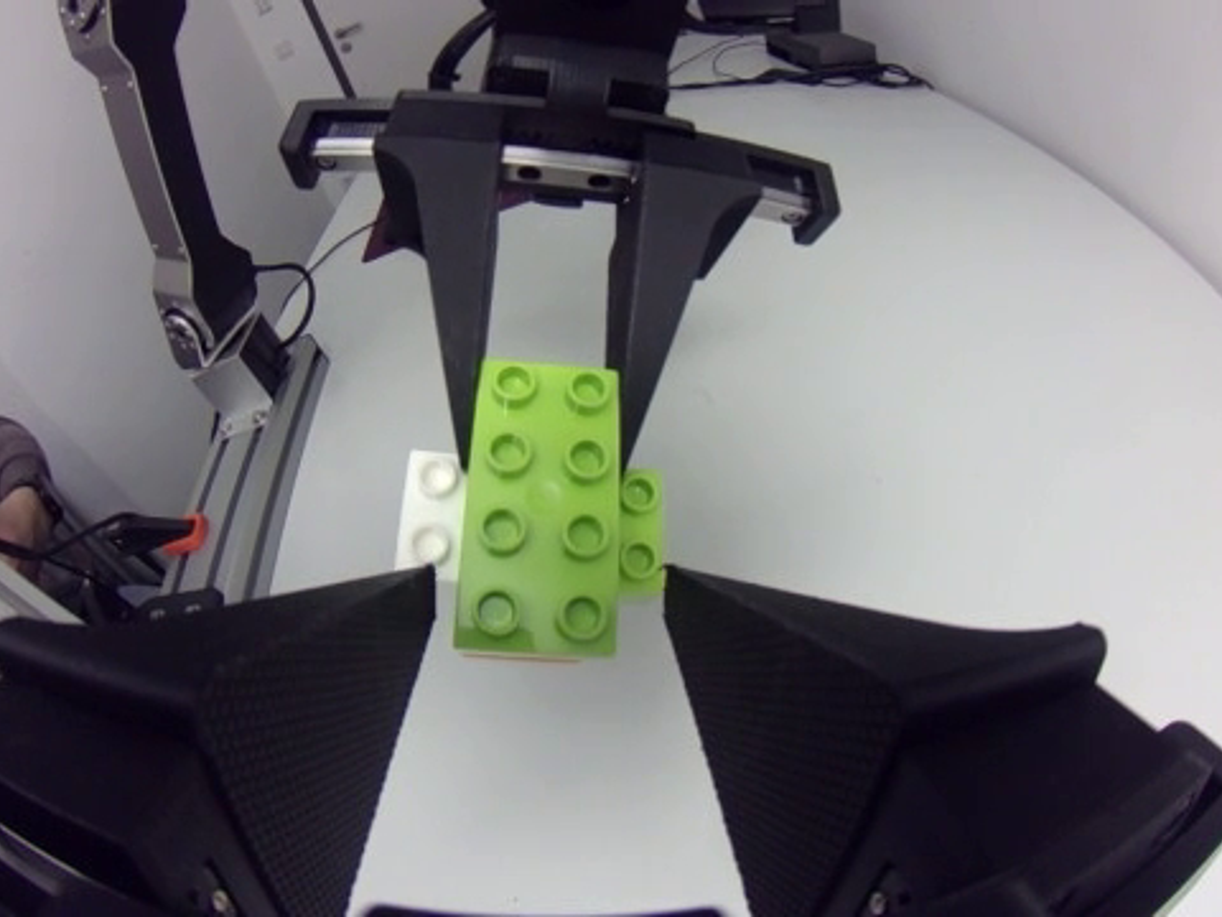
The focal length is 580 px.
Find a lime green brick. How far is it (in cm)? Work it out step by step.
Pixel: (538, 587)
Edges: (467, 504), (620, 517)
Apparent size = √((620 - 467)² + (517 - 504)²) = 154 px
True size ≈ 3.0 cm
Depth = focal length × true size / apparent size = 580 × 3.0 / 154 = 11.3 cm
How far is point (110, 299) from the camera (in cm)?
122.9
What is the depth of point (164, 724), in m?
0.039
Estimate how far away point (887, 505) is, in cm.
27.3
